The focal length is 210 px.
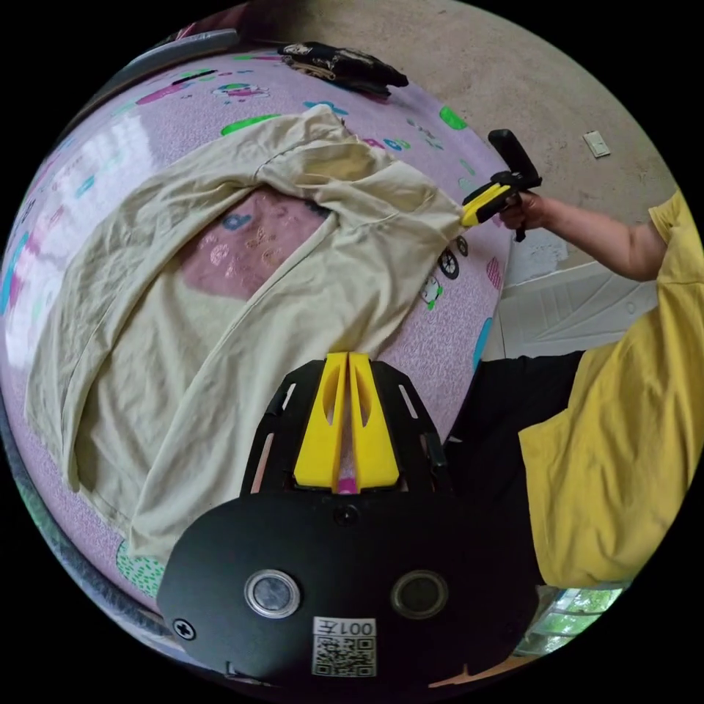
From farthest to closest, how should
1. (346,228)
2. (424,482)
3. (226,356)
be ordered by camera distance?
(346,228)
(226,356)
(424,482)

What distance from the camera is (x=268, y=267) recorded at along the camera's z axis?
0.186 metres

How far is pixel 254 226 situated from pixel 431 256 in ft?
0.811

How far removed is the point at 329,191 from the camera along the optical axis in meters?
0.195

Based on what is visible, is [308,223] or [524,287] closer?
[308,223]

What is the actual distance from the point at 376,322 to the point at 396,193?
19.3 centimetres

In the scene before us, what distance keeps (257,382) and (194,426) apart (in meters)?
0.072

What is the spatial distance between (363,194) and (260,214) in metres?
0.126

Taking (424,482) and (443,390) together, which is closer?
(424,482)

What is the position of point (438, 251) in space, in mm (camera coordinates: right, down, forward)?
(133, -170, 286)

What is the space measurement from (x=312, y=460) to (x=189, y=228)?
0.233 meters

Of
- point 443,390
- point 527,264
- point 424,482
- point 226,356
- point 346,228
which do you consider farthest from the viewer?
point 527,264

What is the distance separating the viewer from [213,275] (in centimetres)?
16.1

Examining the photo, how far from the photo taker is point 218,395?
0.157m

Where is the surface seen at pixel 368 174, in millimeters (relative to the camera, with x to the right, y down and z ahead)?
(20, -256, 220)

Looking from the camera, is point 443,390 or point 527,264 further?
point 527,264

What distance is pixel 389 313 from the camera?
232 millimetres

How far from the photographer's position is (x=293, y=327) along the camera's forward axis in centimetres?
19.1

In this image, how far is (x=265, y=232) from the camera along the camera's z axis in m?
0.185

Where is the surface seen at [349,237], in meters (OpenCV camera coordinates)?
(-0.005, -0.138, 0.214)

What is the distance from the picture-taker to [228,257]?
0.167 metres

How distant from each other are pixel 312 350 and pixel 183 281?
0.146 metres

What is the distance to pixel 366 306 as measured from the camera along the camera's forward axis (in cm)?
21.2
